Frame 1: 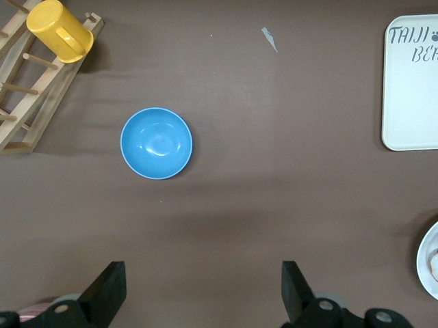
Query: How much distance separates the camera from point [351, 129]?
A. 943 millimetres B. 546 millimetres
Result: B.
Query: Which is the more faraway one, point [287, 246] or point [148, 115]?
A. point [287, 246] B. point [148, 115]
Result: A.
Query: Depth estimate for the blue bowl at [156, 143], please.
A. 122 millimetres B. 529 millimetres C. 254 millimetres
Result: B.
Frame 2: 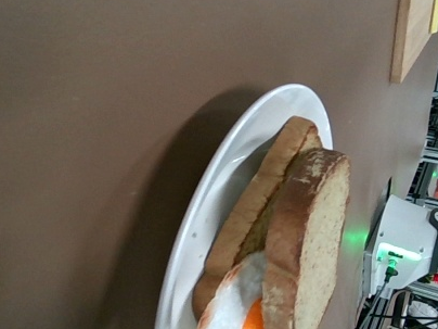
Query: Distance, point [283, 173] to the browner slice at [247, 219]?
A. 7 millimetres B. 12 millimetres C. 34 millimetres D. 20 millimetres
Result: C.
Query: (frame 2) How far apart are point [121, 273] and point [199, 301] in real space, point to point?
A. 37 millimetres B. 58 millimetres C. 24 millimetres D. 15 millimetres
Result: B.
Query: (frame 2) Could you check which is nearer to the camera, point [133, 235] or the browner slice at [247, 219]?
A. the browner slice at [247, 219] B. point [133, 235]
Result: B.
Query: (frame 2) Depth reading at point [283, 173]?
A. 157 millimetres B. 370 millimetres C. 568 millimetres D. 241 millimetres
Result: D.
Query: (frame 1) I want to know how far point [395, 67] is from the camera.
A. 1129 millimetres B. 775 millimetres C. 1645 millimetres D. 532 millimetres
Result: D.
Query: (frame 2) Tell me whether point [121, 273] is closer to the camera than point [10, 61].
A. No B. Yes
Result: A.
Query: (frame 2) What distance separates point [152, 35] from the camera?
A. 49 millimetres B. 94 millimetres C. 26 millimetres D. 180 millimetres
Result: D.
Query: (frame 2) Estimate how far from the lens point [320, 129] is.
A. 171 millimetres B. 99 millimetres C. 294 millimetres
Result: C.
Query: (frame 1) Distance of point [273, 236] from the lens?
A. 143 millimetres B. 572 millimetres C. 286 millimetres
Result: B.
